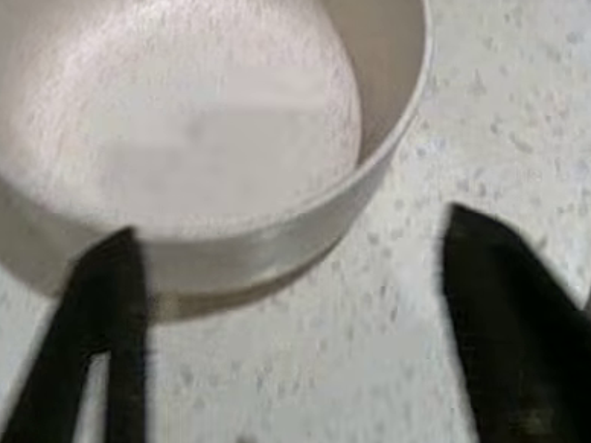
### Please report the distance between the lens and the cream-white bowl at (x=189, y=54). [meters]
0.269 m.

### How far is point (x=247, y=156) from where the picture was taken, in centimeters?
Somewhere near 26.0 cm.

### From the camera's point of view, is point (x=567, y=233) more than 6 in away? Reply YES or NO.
YES.

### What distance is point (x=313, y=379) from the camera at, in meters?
Somewhere near 0.241 m.

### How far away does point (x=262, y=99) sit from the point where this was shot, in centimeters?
Roughly 26.5 cm from the viewpoint.

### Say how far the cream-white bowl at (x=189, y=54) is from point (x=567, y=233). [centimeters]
Best guess: 11.0 cm.

